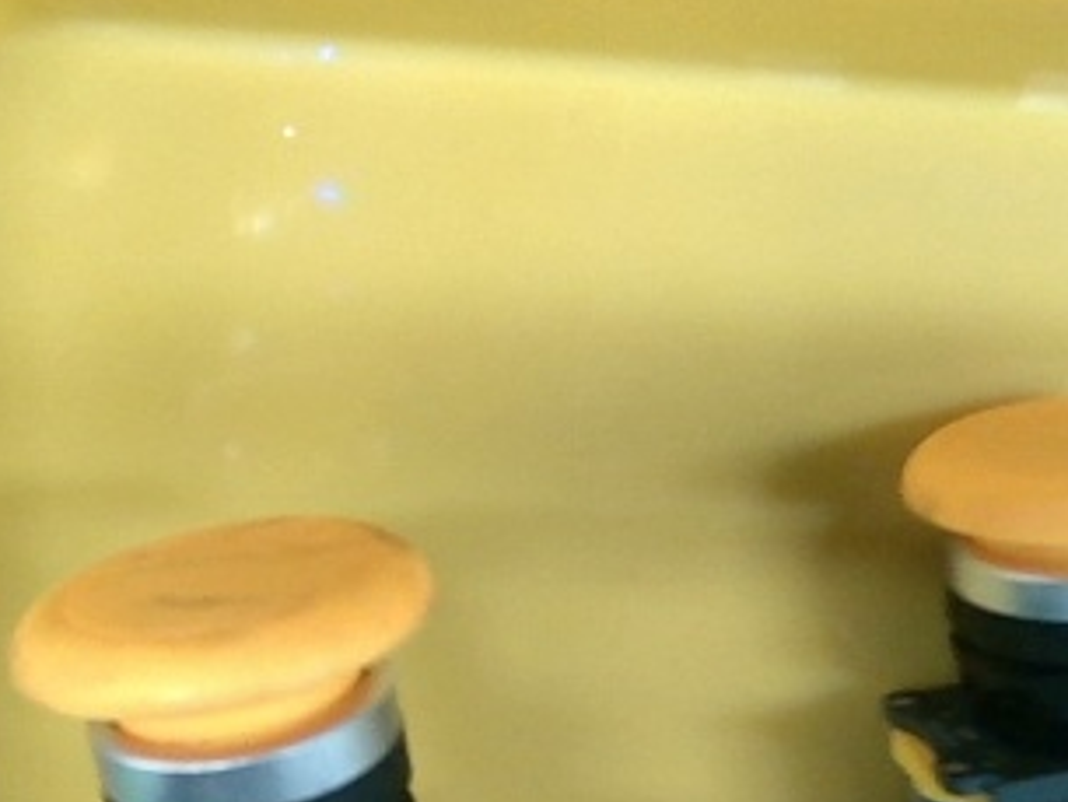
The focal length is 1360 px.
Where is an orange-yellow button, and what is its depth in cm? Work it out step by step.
Position in the image: (222, 642)
Endpoints: (12, 671), (424, 612)
Apparent span = √((424 − 12)² + (671 − 612)²) = 416 px
Actual span ≈ 4.1 cm
Distance from the camera = focal length × actual span / apparent span = 1360 × 4.1 / 416 = 13.4 cm
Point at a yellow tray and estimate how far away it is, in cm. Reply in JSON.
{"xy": [534, 173], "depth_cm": 17.0}
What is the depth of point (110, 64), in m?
0.163
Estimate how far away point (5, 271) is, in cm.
17.0
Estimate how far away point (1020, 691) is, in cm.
16.9
